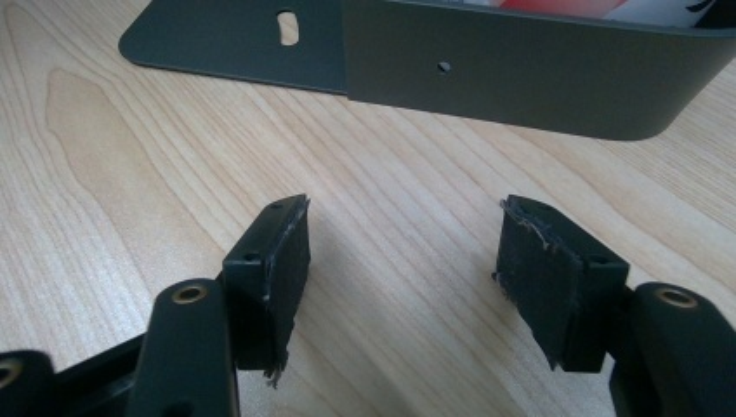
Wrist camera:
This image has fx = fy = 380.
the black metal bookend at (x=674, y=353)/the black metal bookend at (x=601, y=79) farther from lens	the black metal bookend at (x=601, y=79)
